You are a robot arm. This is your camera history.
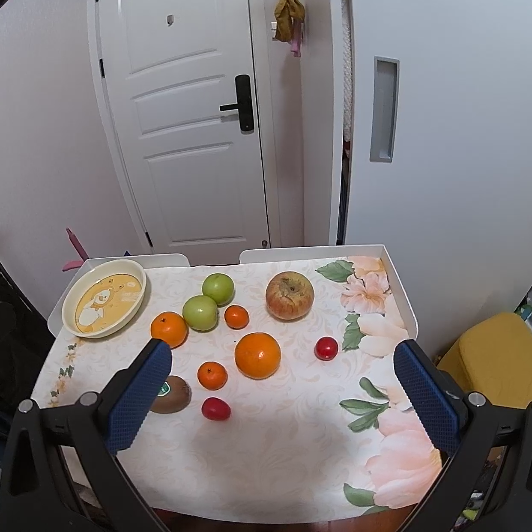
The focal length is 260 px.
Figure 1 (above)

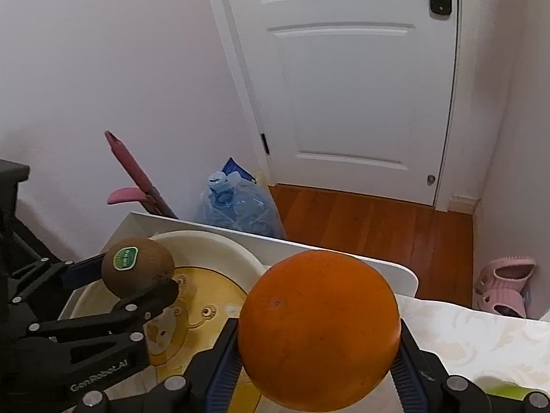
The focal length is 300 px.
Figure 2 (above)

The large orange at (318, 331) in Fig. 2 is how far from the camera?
3.2 in
